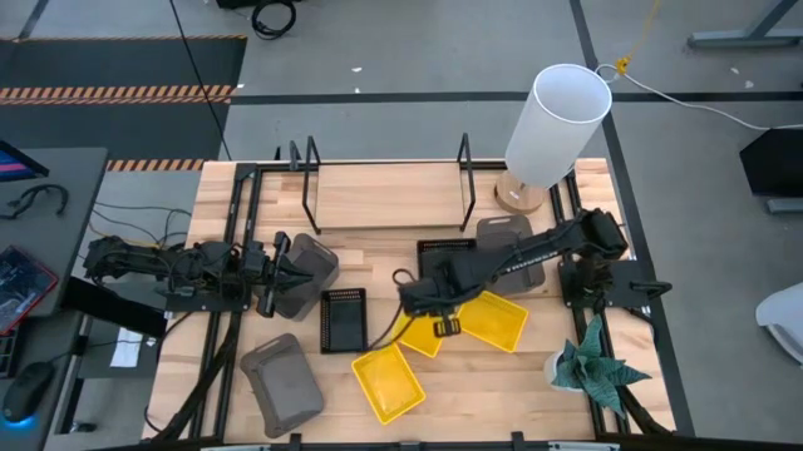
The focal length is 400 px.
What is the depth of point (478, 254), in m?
0.68
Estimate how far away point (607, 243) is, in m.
0.67
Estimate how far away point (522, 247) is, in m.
0.67
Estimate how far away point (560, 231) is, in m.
0.65
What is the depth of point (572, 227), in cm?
64.9
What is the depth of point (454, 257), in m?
0.69
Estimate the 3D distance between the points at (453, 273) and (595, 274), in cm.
39.0
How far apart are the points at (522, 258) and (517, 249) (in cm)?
1.7
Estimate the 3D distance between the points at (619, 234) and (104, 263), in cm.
102.5
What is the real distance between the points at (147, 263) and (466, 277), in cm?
66.9
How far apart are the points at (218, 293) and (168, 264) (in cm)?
12.2
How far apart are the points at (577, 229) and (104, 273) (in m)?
0.97
